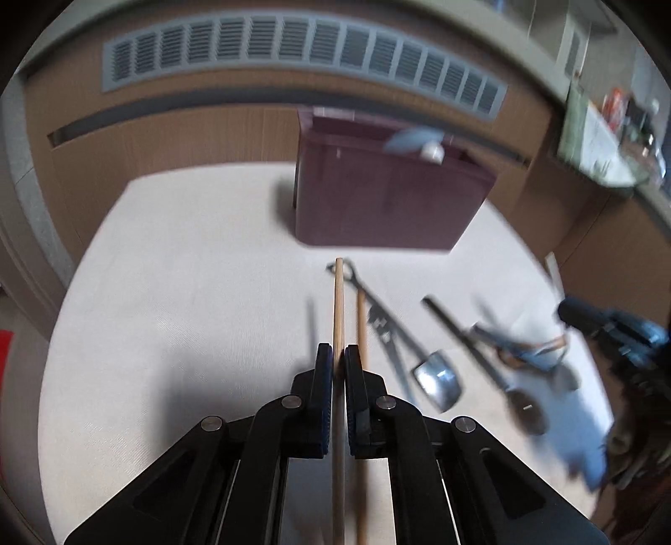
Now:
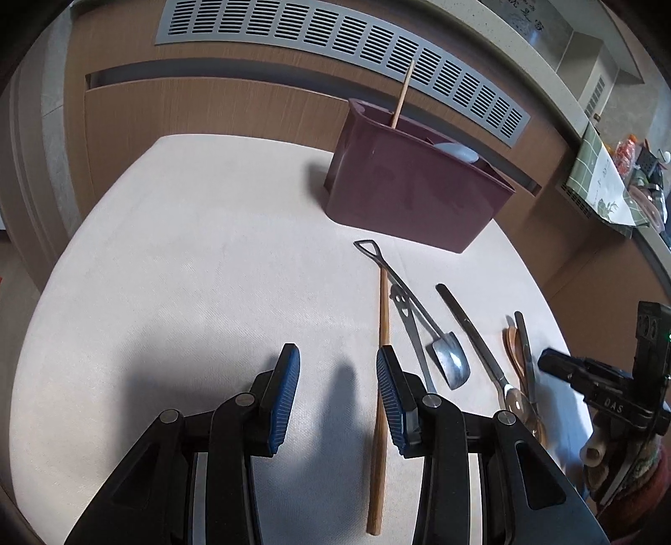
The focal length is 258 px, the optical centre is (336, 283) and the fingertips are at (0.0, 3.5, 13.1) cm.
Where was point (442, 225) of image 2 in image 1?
[425, 225]
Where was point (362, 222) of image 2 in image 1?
[336, 239]
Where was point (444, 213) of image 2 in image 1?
[424, 212]
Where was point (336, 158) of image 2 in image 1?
[297, 178]
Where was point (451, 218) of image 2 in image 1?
[433, 216]
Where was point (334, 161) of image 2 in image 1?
[296, 181]
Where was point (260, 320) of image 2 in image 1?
[234, 370]
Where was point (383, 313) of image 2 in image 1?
[361, 341]
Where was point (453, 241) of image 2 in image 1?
[439, 240]
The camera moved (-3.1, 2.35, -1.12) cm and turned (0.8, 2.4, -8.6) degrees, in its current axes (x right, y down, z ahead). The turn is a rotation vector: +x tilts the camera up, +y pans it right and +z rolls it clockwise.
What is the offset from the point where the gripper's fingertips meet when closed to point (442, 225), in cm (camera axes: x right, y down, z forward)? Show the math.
In image 1: (425, 225)
Lens distortion: too large to triangulate
Estimated depth ≈ 25.0 cm
Right of the camera ≈ 11.2 cm
Down from the camera ≈ -6.1 cm
Offset = (right, down, depth) − fingertips = (11.2, -6.1, 25.0) − (0.0, 3.5, 13.1) = (11.2, -9.6, 11.9) cm
Would closing now pinch that exact spot? no
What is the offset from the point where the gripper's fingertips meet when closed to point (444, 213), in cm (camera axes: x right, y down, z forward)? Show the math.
In image 1: (424, 212)
Lens distortion: too large to triangulate
Estimated depth ≈ 23.8 cm
Right of the camera ≈ 11.0 cm
Down from the camera ≈ -7.1 cm
Offset = (right, down, depth) − fingertips = (11.0, -7.1, 23.8) − (0.0, 3.5, 13.1) = (11.0, -10.6, 10.7) cm
Would closing now pinch that exact spot? no
